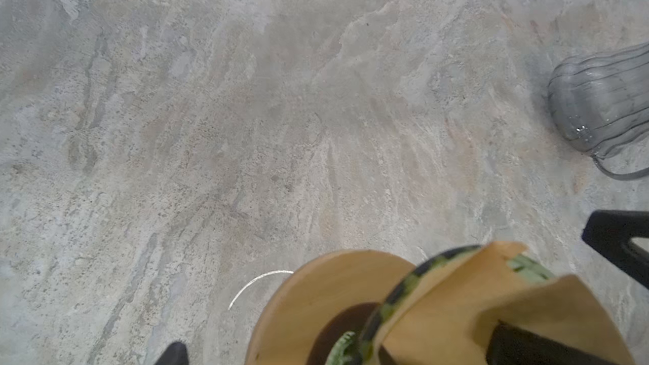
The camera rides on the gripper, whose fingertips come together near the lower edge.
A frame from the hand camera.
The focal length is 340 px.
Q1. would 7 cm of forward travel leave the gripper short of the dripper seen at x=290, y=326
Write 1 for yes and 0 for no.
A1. 0

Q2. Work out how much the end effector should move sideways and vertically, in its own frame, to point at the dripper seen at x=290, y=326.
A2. right: 0.6 cm, down: 2.3 cm

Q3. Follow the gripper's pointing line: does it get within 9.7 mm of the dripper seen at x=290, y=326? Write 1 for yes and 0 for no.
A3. 0

